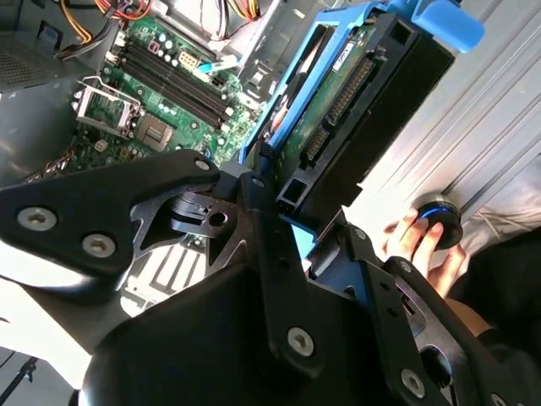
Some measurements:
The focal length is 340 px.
Q1. Would the disk located at <363, 111> be more than 80 millimeters from the camera in this shot?
1. Yes
2. No
A1. 1

Q2. Quick one: the motherboard located at <161, 94> or the spot at pixel <451, 320>, which is farther out from the camera?
1. the spot at pixel <451, 320>
2. the motherboard located at <161, 94>
A2. 2

Q3. depth of the round black knob located at <439, 220>
1. 431 millimeters
2. 777 millimeters
A3. 1

Q4. Is the spot at pixel <385, 72> in front of the spot at pixel <456, 212>, as seen from the camera?
1. No
2. Yes
A4. 2

Q5. I'd like to know which is nearer the camera: the spot at pixel <130, 167> or the spot at pixel <59, 144>.
1. the spot at pixel <130, 167>
2. the spot at pixel <59, 144>
A5. 1

Q6. Give me the range from the camera to the spot at pixel <361, 156>.
1. 539 millimeters
2. 246 millimeters
3. 113 millimeters
4. 51 millimeters
A6. 3

Q7. What distance separates the spot at pixel <135, 57> from the camera?
1. 815 millimeters
2. 382 millimeters
A7. 2

